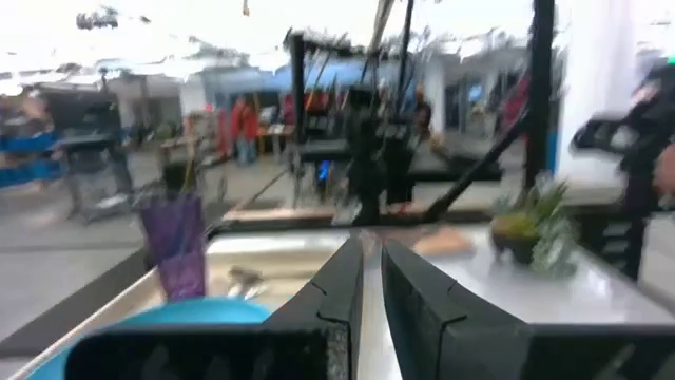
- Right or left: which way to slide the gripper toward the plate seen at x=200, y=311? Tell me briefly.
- From what I can see, left.
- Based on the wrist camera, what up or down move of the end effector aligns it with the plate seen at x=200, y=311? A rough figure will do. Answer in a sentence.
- Nudge it 225 millimetres down.
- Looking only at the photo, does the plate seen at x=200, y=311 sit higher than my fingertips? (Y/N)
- N.
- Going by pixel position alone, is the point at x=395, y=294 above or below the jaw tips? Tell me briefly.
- In the 2D image, the point at x=395, y=294 is below the jaw tips.
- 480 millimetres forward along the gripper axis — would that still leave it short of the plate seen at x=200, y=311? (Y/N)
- N.
